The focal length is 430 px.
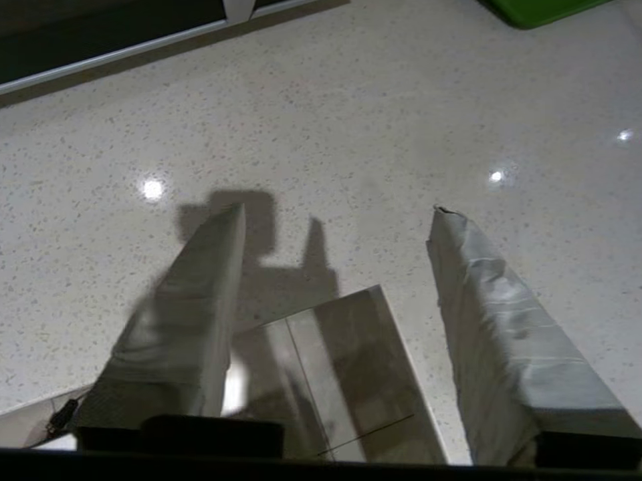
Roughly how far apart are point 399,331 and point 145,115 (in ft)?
0.879

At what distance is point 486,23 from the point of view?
1.425ft

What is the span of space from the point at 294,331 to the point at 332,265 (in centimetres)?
6.0

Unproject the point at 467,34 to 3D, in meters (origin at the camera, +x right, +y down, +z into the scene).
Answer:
(0.142, -0.202, 0.426)

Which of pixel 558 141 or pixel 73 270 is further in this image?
pixel 558 141

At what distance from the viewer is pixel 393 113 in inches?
15.27

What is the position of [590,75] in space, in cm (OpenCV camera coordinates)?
(26.9, -16.6, 44.1)

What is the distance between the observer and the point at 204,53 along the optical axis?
36.6 cm

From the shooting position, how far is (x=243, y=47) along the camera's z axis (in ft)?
1.232

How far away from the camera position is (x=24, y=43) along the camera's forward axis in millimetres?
268

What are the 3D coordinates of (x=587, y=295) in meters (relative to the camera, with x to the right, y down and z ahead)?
(0.227, 0.047, 0.377)

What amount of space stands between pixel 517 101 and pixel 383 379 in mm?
290

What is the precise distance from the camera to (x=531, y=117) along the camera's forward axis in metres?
0.415

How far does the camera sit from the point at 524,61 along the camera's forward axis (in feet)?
1.414

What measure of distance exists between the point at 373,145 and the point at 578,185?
0.196 meters

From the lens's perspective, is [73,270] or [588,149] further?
[588,149]

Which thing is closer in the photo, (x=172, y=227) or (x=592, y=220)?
(x=172, y=227)

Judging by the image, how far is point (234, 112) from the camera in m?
0.358

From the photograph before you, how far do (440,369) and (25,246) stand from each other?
1.066ft

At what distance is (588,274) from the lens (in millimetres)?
382

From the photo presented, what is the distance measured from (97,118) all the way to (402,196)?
0.257 m
